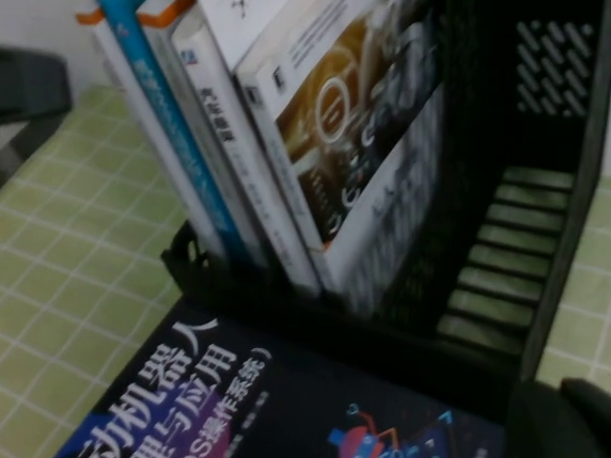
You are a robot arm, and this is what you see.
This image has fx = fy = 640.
As seen in the photo, which lies farther from the camera: the surface at (306, 9) or the surface at (390, 275)?
Answer:
the surface at (390, 275)
Looking at this photo, what's the depth of the surface at (378, 221)?
Answer:
46.7 cm
Which of the surface at (147, 31) and the surface at (146, 282) is at the front, depth-wise?
Answer:
the surface at (147, 31)
